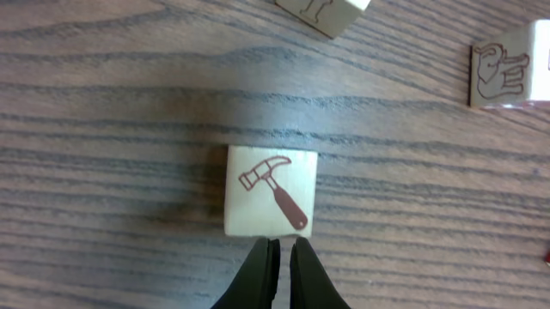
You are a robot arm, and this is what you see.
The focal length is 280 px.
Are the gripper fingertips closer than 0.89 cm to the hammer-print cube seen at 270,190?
no
